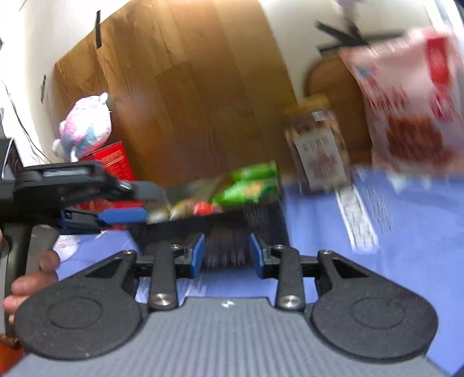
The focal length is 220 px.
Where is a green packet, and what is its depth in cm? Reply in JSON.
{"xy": [261, 170], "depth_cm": 31.7}
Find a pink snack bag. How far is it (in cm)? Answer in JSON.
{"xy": [402, 131], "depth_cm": 24.2}
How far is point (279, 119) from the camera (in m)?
0.401
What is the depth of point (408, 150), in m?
0.243
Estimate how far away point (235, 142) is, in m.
0.445
